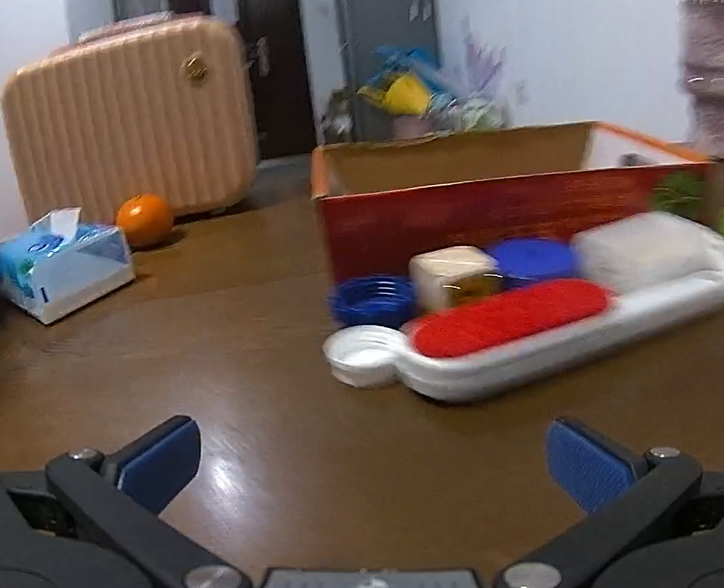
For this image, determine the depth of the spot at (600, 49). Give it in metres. 1.331 m
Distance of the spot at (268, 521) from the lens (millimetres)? 210 mm
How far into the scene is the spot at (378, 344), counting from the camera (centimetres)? 29.6 cm
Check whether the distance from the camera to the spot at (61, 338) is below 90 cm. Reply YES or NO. YES
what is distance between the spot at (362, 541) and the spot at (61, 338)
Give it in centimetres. 31.0 cm
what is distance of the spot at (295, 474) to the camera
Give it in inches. 9.3 in
